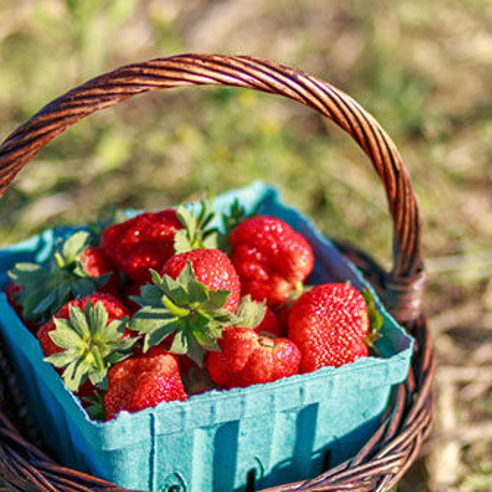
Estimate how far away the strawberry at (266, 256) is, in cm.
66.3
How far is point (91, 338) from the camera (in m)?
0.612
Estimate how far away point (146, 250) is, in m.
0.661
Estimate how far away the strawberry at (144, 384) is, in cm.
60.8
